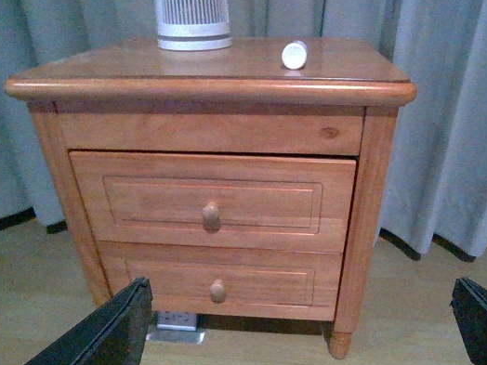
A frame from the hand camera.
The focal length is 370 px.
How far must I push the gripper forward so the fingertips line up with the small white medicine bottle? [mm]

420

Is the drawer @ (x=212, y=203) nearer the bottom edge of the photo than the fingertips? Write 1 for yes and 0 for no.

0

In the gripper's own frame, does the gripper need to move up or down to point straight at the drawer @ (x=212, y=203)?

down

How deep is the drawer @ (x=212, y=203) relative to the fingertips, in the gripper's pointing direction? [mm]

375

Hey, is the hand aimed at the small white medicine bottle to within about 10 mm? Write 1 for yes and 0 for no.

0

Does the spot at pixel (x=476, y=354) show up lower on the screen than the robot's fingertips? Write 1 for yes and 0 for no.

1

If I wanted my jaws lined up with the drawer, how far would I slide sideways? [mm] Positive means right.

-89

